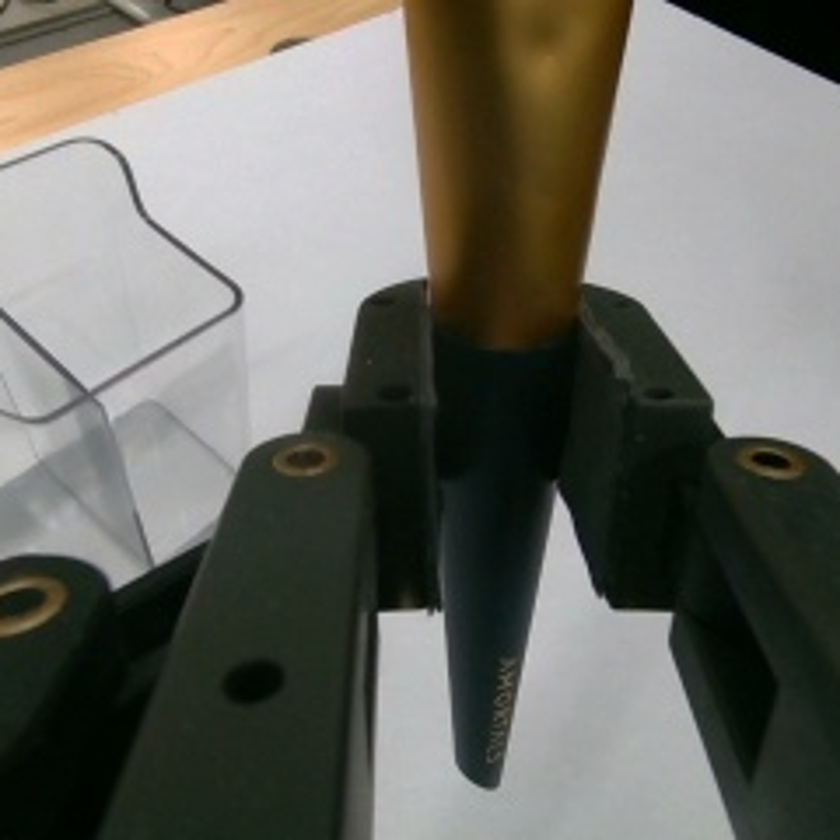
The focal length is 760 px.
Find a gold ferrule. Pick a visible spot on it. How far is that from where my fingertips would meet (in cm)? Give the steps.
Where the fingertips would meet: at (485, 387), depth ≈ 10.8 cm
Gold ferrule: at (516, 61), depth ≈ 7.5 cm
Ahead = object depth - fingertip depth = 7.5 - 10.8 = -3.3 cm
Right of the fingertips ≈ 0.2 cm
Down from the fingertips ≈ -3.1 cm
Distance = √(ahead² + right² + down²) = √((-3.3)² + 0.2² + (-3.1)²) = 4.5 cm
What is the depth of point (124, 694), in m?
0.07
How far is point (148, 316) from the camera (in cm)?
21.3
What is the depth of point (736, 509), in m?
0.07
